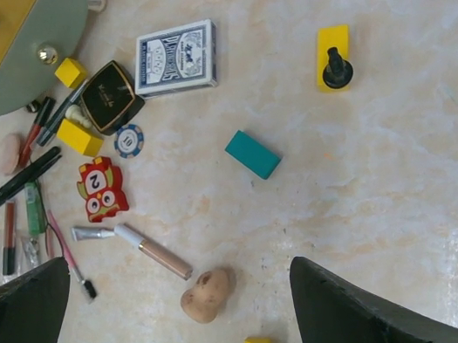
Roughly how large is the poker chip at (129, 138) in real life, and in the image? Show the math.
True size ≈ 3.9 cm
Edges: (129, 125), (129, 158)
Size in the image = 158 − 125 = 33 px
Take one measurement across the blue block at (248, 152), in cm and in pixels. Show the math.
True size ≈ 5.1 cm
Edges: (231, 140), (273, 169)
Size in the image = √((273 − 231)² + (169 − 140)²) = 51 px
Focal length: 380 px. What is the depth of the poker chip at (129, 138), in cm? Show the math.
Depth = focal length × true size / size in the image = 380 × 3.9 / 33 = 44.9 cm
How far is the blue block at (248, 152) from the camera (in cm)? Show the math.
Depth = focal length × true size / size in the image = 380 × 5.1 / 51 = 38.0 cm
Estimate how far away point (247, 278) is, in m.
0.379
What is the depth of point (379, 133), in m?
0.329
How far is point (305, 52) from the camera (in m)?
0.357
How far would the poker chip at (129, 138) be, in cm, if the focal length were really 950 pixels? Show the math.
Depth = focal length × true size / size in the image = 950 × 3.9 / 33 = 112.3 cm
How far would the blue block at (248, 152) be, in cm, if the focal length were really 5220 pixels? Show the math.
Depth = focal length × true size / size in the image = 5220 × 5.1 / 51 = 522.0 cm
